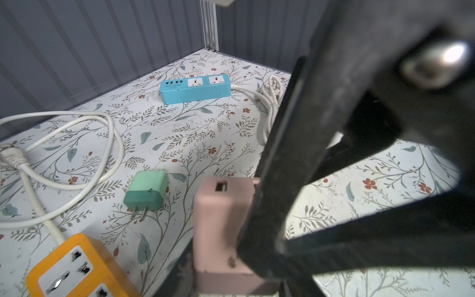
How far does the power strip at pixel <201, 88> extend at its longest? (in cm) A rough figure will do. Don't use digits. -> Sixteen centimetres
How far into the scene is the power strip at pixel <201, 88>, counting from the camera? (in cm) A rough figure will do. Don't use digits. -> Thirty-eight centimetres
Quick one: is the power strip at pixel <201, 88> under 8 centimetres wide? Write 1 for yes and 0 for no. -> 1
